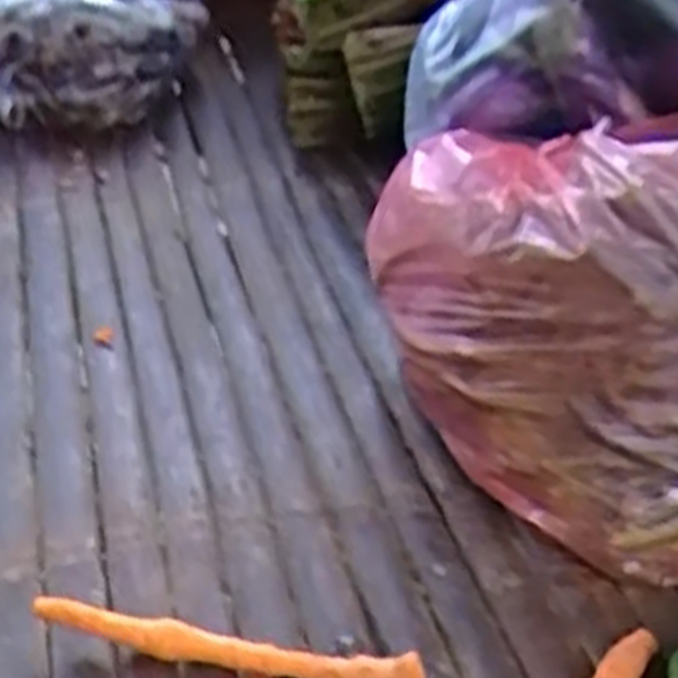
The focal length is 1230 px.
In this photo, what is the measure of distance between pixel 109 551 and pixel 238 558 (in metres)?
0.065

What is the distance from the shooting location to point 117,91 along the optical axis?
3.362 feet

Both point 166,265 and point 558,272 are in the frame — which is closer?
point 558,272

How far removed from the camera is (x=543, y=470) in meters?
0.552

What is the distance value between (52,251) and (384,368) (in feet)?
0.938

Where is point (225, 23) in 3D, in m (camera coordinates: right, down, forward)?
(-0.113, -0.309, 1.224)

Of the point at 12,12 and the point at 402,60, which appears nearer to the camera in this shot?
the point at 402,60

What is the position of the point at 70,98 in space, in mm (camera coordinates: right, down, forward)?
(-221, -198, 1011)

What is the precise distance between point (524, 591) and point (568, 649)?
0.042 m

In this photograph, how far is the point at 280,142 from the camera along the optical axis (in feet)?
3.304

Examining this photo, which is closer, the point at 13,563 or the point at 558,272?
the point at 558,272

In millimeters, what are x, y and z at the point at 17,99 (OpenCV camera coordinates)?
(-269, -200, 1025)

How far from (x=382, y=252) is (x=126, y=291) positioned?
23.6 cm

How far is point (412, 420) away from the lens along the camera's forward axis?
68.1 cm

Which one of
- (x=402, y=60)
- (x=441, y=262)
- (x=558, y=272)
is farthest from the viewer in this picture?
(x=402, y=60)

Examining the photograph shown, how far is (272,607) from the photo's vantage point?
0.563 meters

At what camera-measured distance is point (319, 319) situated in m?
0.773

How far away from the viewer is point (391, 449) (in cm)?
66.3

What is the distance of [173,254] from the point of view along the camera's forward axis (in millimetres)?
855

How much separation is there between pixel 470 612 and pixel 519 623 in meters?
0.023

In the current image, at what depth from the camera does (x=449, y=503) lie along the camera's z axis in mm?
619

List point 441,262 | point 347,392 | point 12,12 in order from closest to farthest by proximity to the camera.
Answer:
point 441,262, point 347,392, point 12,12

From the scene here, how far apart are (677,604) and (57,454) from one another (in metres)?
0.331
